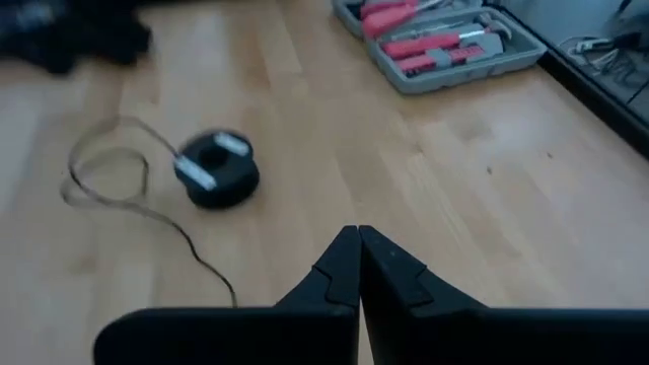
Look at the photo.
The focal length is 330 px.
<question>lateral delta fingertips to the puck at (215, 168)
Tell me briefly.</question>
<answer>That's 10.4 centimetres to the left.</answer>
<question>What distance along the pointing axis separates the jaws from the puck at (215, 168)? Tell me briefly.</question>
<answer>About 16.3 centimetres.</answer>
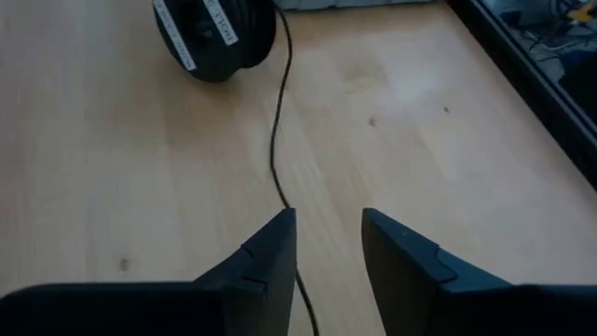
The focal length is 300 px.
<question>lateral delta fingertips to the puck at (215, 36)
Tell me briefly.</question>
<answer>That's 5.8 centimetres to the left.</answer>
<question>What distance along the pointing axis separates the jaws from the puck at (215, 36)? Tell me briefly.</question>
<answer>About 8.8 centimetres.</answer>
